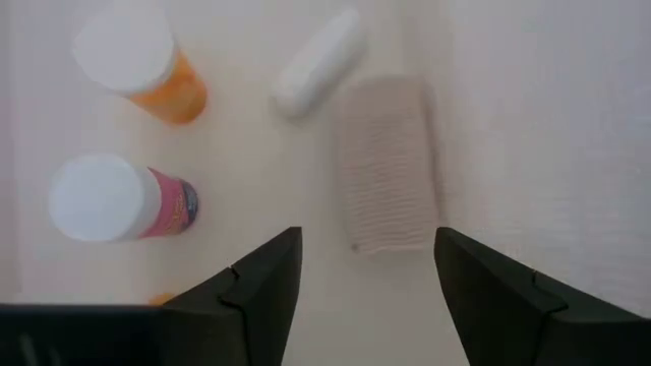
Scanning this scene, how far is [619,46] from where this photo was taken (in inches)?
9.97

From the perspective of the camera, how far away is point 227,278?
0.070 m

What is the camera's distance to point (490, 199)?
229mm

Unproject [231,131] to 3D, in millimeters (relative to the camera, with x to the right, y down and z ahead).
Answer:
(-62, -35, 210)

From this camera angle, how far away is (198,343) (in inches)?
1.77

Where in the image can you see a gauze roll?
(385, 162)

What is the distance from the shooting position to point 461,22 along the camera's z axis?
0.241 meters

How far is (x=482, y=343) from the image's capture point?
0.248ft

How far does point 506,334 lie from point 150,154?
0.684 feet

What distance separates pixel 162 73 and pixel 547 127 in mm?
256

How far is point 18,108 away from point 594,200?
1.278 ft

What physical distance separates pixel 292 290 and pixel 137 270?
151 millimetres

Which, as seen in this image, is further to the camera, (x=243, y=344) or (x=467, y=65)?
(x=467, y=65)

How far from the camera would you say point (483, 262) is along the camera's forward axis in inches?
2.99

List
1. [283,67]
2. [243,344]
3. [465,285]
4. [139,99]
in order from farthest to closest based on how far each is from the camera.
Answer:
1. [283,67]
2. [139,99]
3. [465,285]
4. [243,344]

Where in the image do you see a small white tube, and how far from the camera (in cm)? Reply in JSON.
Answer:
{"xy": [317, 61], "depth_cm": 21.4}

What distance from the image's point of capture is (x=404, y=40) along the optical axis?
0.234 meters

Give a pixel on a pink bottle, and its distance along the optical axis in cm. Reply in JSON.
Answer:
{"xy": [116, 198], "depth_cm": 14.4}

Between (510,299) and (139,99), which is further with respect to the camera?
(139,99)

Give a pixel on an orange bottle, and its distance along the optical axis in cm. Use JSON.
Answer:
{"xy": [142, 69], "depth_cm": 15.9}

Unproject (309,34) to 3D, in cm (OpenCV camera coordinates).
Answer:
(-1.3, -10.5, 22.6)
